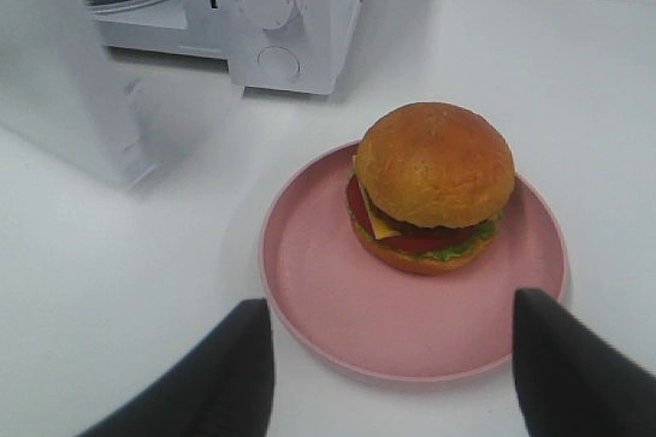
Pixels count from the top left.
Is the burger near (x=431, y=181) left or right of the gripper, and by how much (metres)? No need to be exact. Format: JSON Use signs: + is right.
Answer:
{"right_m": 0.03}
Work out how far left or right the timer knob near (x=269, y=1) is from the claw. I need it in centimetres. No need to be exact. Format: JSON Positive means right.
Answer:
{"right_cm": -8}
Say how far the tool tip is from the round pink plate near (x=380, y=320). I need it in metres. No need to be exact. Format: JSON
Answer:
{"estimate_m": 0.28}
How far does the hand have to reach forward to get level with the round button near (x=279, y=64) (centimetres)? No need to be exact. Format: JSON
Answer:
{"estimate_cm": 42}
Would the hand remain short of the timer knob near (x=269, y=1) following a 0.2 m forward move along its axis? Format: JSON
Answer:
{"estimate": true}
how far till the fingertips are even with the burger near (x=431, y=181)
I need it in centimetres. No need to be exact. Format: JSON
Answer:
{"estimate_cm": 24}
